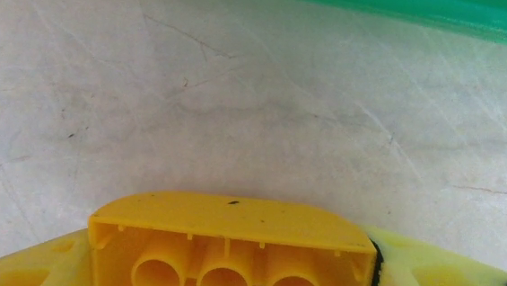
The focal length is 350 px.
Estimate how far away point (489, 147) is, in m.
0.092
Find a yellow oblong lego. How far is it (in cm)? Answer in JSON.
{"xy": [158, 274], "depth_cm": 8.7}
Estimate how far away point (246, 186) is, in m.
0.103
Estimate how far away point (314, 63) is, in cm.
9.4
